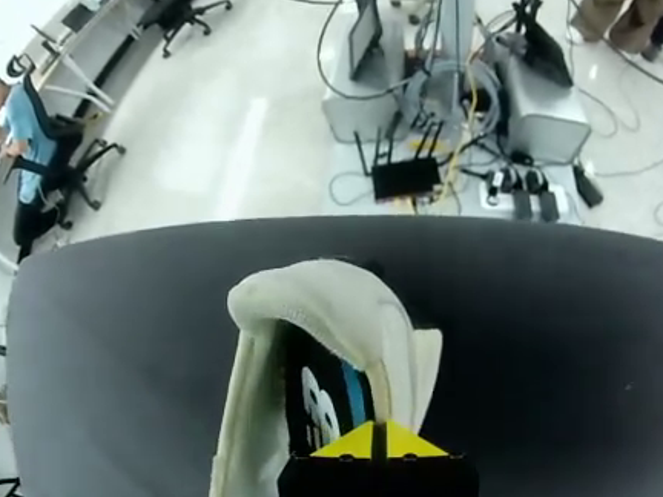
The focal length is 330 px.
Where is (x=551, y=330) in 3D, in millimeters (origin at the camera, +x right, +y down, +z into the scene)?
(134, 47, 160)

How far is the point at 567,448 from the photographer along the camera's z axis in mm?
131

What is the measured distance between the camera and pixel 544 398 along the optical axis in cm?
14.8

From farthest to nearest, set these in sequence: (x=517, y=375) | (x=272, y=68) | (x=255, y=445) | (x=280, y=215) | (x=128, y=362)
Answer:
(x=272, y=68) > (x=280, y=215) > (x=128, y=362) > (x=517, y=375) > (x=255, y=445)

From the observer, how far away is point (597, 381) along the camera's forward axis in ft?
0.457

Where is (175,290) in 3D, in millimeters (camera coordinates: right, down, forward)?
(-131, 30, 248)

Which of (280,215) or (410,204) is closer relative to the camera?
(410,204)

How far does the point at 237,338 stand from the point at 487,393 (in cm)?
17.0

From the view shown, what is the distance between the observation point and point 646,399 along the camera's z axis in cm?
12.1

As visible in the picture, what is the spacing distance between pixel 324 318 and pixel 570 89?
102.9cm

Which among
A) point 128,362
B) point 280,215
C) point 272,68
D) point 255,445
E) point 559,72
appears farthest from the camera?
point 272,68

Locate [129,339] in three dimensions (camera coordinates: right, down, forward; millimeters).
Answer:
(-190, 73, 250)

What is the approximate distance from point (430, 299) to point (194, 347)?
17.7 cm

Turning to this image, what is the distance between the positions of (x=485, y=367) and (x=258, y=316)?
139 mm

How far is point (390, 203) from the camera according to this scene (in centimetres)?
93.7

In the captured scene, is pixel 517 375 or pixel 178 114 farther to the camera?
pixel 178 114

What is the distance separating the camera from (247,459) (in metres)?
0.110

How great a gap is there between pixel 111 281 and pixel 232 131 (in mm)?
1289

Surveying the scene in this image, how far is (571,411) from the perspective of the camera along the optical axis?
13.9 cm

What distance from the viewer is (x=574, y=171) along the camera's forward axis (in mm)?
872

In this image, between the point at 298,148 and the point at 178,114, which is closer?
the point at 298,148

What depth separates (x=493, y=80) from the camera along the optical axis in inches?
31.55

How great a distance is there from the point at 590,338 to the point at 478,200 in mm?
765
